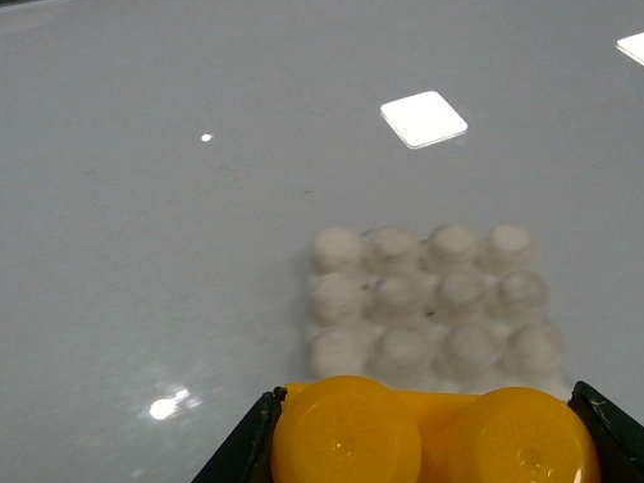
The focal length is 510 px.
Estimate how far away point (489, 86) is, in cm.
42.3
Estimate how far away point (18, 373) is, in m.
0.26
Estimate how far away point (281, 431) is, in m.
0.09
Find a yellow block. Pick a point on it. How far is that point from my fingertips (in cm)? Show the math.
Where the fingertips would meet: at (411, 387), depth: about 10.2 cm
Yellow block: at (489, 475), depth: about 8.2 cm
Forward = object depth - fingertip depth = 8.2 - 10.2 = -2.0 cm
Right of the fingertips: about 1.1 cm
Down from the fingertips: about 1.0 cm
Straight-line distance = sqrt(forward^2 + right^2 + down^2) = sqrt((-2.0)^2 + 1.1^2 + 1.0^2) = 2.5 cm
